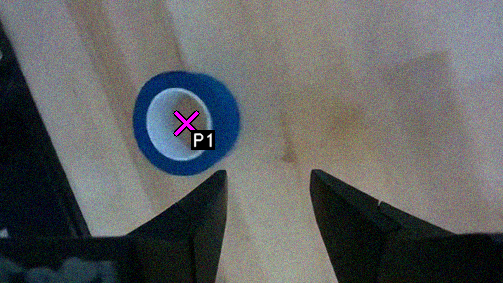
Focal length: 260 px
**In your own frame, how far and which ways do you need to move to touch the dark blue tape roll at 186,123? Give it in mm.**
53 mm left, 6 mm up and 70 mm forward in the hand's frame.

